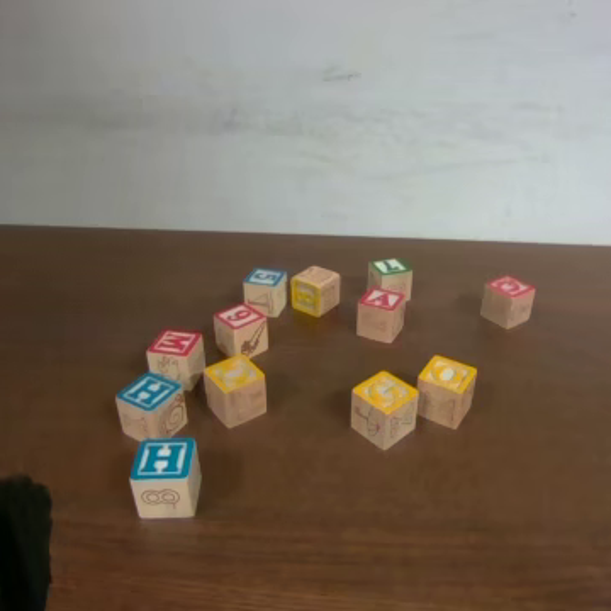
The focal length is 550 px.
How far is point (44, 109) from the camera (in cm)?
59.3
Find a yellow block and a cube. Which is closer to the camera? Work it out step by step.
Yellow block: at (386, 392), depth ≈ 34.2 cm
Cube: at (163, 477), depth ≈ 28.3 cm
Depths: 28.3 < 34.2
Closer: cube
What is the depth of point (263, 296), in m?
0.471
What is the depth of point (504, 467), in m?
0.326
